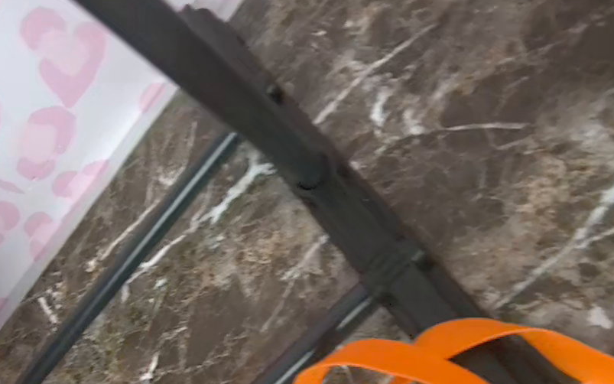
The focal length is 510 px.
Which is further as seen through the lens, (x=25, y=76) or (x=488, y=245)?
(x=25, y=76)

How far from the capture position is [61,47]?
41.8 cm

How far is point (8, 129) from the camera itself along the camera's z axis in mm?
422

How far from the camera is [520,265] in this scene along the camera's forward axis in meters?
0.272

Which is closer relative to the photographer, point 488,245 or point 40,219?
point 488,245

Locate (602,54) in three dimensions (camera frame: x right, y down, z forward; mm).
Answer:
(140, -58, 298)

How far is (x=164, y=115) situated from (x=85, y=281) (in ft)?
0.500

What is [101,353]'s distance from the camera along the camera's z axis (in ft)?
1.234

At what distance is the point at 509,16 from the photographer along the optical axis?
328mm

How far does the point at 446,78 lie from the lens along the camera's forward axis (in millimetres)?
330

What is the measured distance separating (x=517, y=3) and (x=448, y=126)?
0.231 ft

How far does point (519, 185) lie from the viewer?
28.8 centimetres

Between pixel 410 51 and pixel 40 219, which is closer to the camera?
pixel 410 51

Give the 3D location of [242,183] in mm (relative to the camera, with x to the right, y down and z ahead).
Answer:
(-50, -4, 380)

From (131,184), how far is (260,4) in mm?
170

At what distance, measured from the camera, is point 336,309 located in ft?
0.966

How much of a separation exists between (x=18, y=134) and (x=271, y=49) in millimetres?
227

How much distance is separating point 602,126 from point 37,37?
38.2cm

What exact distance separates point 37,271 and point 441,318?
0.383 meters

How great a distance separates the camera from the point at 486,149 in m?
0.303

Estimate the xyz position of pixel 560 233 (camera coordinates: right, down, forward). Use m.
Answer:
(0.117, 0.022, 0.271)
